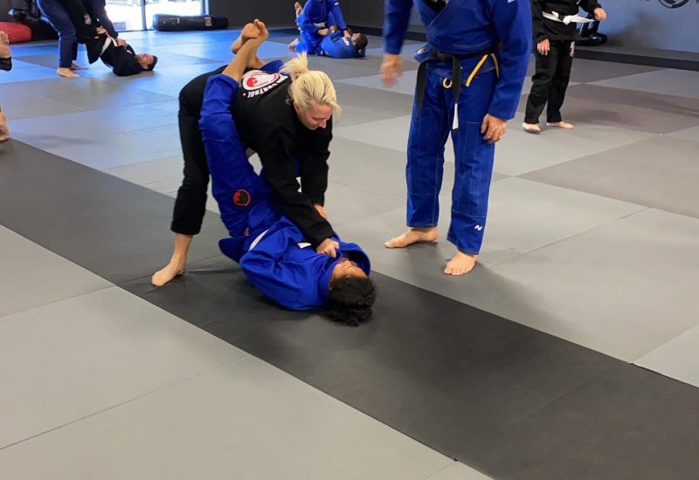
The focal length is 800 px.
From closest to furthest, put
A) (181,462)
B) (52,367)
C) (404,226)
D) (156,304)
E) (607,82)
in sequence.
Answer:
(181,462), (52,367), (156,304), (404,226), (607,82)

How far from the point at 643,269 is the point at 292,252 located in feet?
6.04

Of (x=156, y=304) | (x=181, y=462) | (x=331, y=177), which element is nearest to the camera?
(x=181, y=462)

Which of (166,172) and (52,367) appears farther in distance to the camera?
(166,172)

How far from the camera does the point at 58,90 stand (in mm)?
8359

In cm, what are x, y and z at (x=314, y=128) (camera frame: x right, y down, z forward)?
(-15, -49, 353)

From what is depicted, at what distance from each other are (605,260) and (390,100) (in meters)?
4.48

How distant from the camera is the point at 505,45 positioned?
12.3 ft

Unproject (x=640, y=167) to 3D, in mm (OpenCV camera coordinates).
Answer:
(2171, -543, 5984)

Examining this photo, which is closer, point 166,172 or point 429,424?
point 429,424

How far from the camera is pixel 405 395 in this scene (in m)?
2.91

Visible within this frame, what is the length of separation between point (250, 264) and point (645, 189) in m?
3.11

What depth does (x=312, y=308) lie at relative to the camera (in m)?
3.58

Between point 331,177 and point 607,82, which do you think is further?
point 607,82

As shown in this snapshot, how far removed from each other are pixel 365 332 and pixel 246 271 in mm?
607

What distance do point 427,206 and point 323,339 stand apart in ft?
4.07

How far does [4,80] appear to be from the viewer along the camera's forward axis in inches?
348

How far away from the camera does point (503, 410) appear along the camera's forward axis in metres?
2.83

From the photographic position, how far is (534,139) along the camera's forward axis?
22.4 feet

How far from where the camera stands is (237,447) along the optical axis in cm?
259

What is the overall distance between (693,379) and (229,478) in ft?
5.93

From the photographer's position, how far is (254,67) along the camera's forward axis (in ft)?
12.7

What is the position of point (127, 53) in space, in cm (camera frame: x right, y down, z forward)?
(-258, -216, 930)
